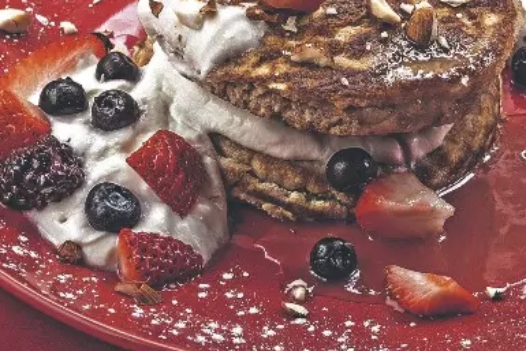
Roughly how far is the sliced strawberry located at [51, 64] from the pancake located at [361, 44] in the actual scene?
Answer:
9.7 cm
Roughly how far is the blackberry located at [37, 176] from the spot at [176, 92] in the actual scene?
Answer:
6.3 cm
Roughly how far is the spot at [329, 150] from the spot at [22, 118] in the actual scene?
Answer:
9.7 cm
